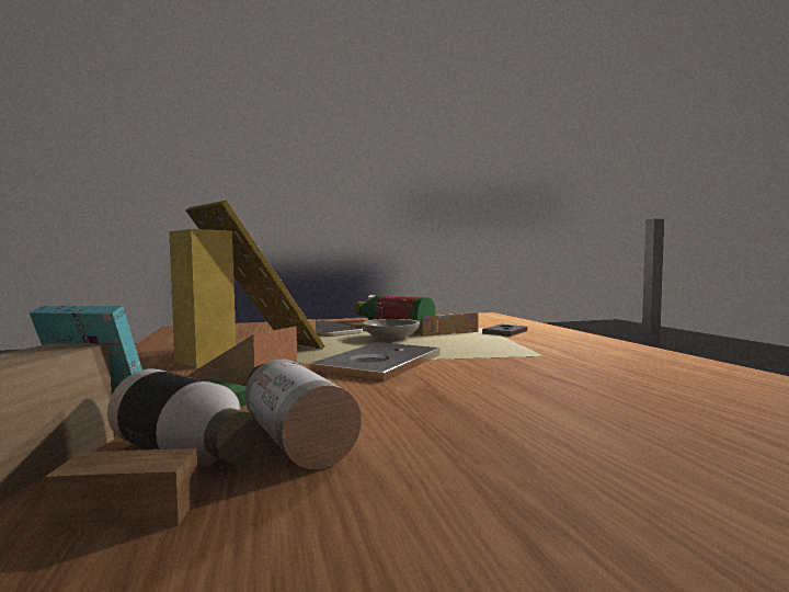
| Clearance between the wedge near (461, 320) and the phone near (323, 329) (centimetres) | 9 |
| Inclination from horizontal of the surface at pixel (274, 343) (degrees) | 90 |
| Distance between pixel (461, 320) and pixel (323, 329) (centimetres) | 25 |
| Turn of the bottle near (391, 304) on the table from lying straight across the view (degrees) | 37 |
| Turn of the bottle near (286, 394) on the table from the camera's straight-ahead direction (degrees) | 31 |
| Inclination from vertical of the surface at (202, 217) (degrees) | 36 |
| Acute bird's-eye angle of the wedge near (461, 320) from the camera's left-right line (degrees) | 24 |
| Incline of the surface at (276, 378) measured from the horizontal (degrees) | 32 |
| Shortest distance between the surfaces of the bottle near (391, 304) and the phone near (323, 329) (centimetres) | 5 |
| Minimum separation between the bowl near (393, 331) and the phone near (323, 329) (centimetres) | 3 |
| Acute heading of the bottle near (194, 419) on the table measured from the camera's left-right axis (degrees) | 35 |
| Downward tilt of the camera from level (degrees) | 4 |
